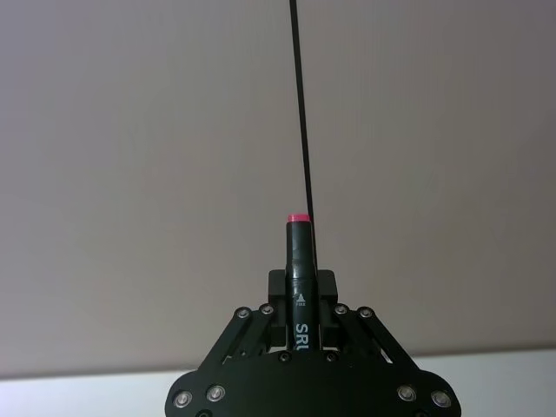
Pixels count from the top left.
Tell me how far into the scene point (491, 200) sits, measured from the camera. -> About 26.6 centimeters.
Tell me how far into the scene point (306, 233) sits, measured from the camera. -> About 16.8 centimeters.
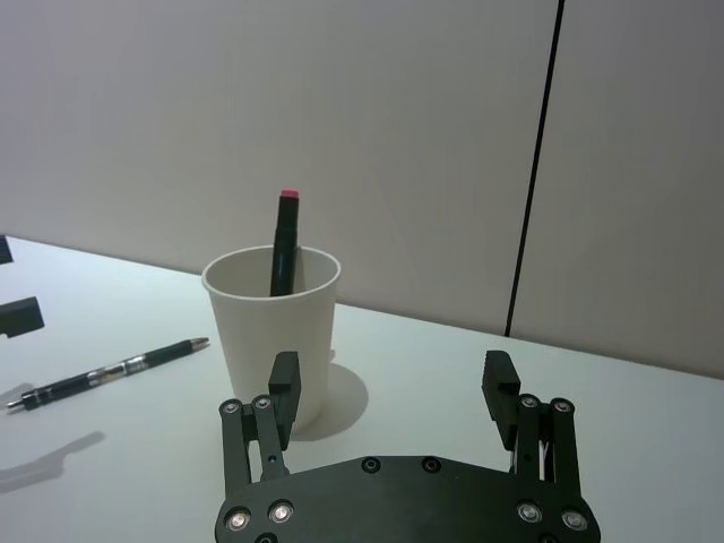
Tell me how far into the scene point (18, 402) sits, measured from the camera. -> About 32.5 centimeters.
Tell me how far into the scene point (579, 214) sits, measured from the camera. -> About 37.0 centimeters.
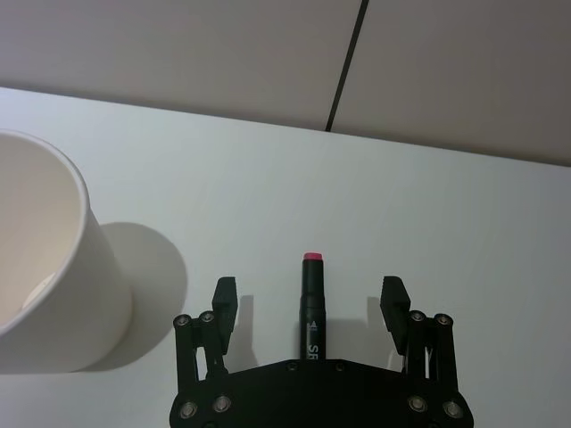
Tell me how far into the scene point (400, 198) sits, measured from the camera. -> About 27.9 centimeters.
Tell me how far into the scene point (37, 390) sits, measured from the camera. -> About 18.9 centimeters.
